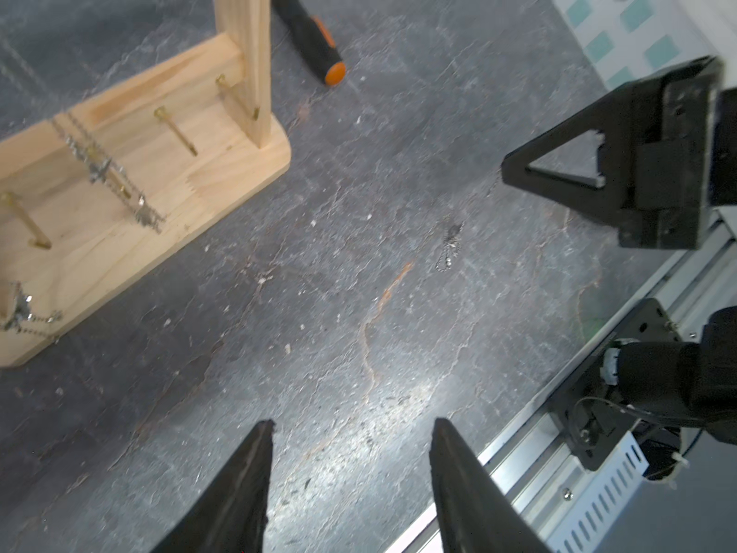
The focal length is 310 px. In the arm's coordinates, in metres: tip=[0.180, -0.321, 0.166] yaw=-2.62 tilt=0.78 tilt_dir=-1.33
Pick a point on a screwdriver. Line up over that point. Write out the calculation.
Screwdriver: at (312, 39)
Where the gripper would land: (297, 394)
Gap right in the picture ≈ -0.004 m
Gap up in the picture ≈ 0.290 m
Picture right, in the arm's axes = (cos(yaw), sin(yaw)) = (cos(-2.62), sin(-2.62)) = (-0.867, -0.498)
Picture up, in the arm's axes = (-sin(yaw), cos(yaw)) = (0.498, -0.867)
Move = gap right × picture right + gap up × picture up = -0.004 × (-0.867, -0.498) + 0.290 × (0.498, -0.867) = (0.148, -0.249) m
Goal = tip + move = (0.180, -0.321) + (0.148, -0.249) = (0.328, -0.570) m
Distance to move = √(0.148² + (-0.249)²) = 0.290 m
Already lined up (within 0.02 m)? 0.290 ≥ 0.02, so no
